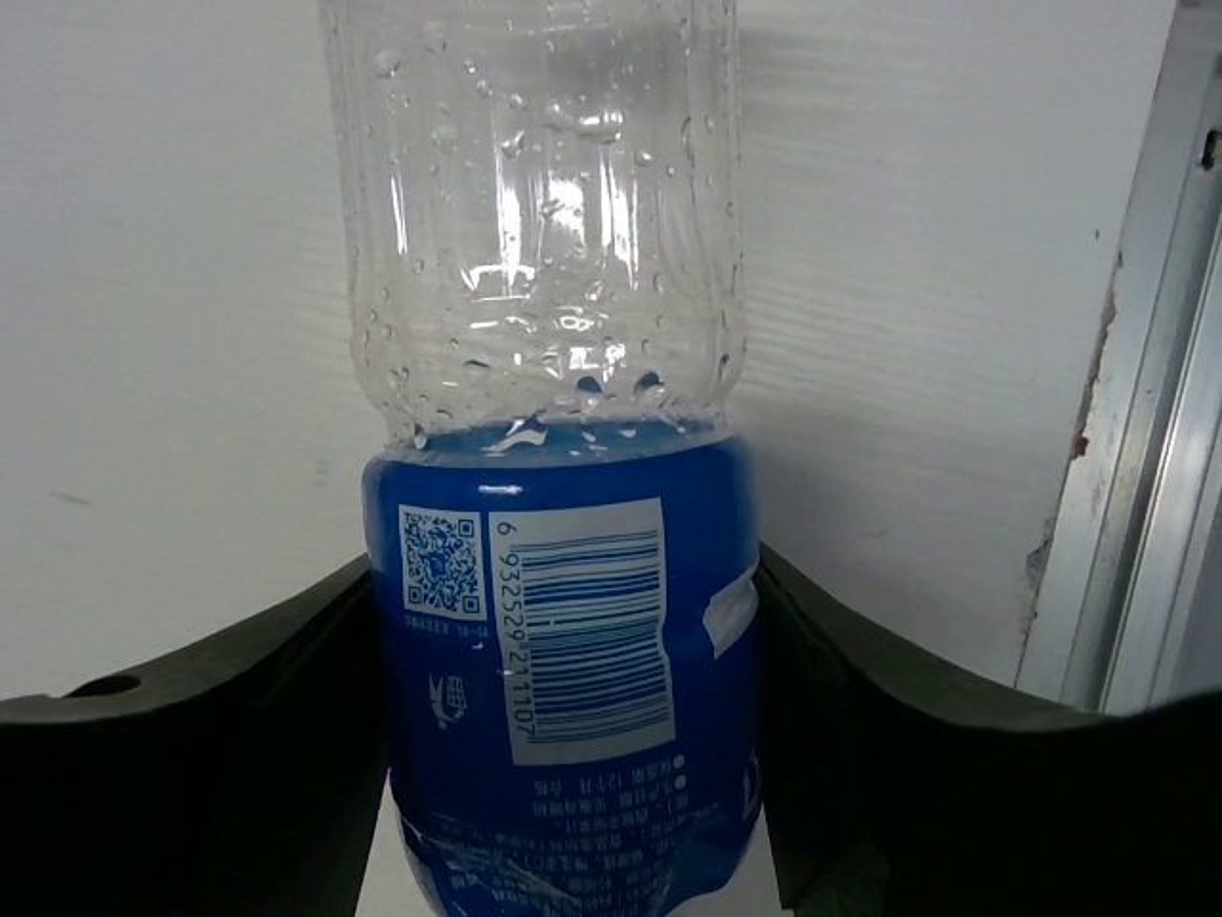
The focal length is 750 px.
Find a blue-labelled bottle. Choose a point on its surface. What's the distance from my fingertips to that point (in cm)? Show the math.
Where the fingertips would meet: pixel (579, 553), depth ≈ 14.9 cm
Blue-labelled bottle: pixel (541, 151), depth ≈ 12.6 cm
Ahead = object depth - fingertip depth = 12.6 - 14.9 = -2.3 cm
Right of the fingertips ≈ -0.6 cm
Down from the fingertips ≈ -7.0 cm
Distance = sqrt(ahead^2 + right^2 + down^2) = sqrt((-2.3)^2 + (-0.6)^2 + (-7.0)^2) = 7.4 cm
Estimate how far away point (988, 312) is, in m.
0.164
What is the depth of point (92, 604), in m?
0.206
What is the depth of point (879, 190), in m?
0.166
